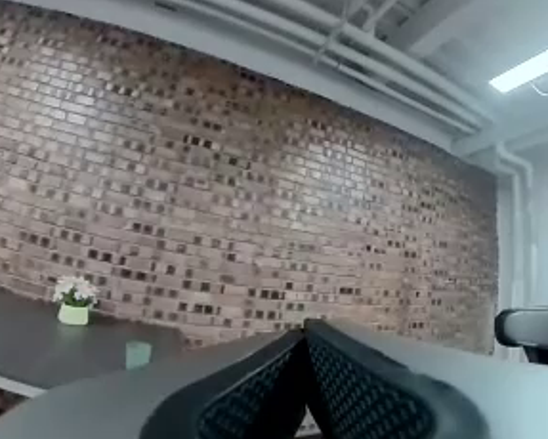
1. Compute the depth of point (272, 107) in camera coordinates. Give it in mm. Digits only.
1772
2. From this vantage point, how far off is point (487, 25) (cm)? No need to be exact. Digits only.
142
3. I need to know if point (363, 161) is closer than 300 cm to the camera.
Yes.
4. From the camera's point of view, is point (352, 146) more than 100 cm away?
Yes.
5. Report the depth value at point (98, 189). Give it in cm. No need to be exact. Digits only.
139
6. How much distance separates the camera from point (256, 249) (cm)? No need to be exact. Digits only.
167
